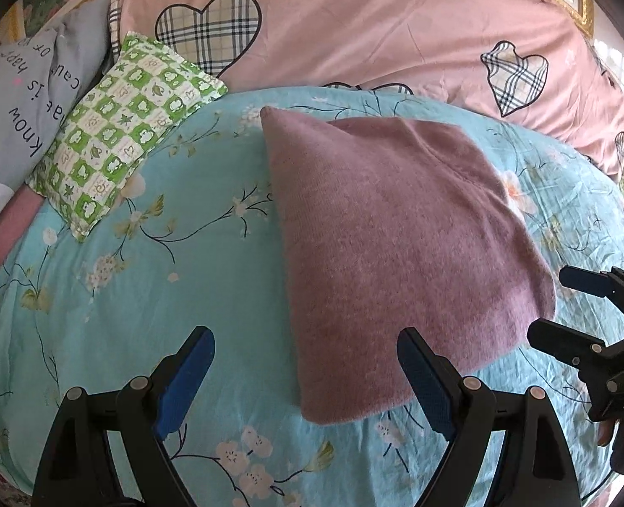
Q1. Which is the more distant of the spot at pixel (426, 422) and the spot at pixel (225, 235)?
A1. The spot at pixel (225, 235).

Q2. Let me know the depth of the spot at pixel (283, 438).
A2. 5.9 inches.

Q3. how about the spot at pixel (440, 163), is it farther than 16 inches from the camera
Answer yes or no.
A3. No.

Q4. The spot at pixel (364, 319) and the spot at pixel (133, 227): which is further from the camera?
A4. The spot at pixel (133, 227).

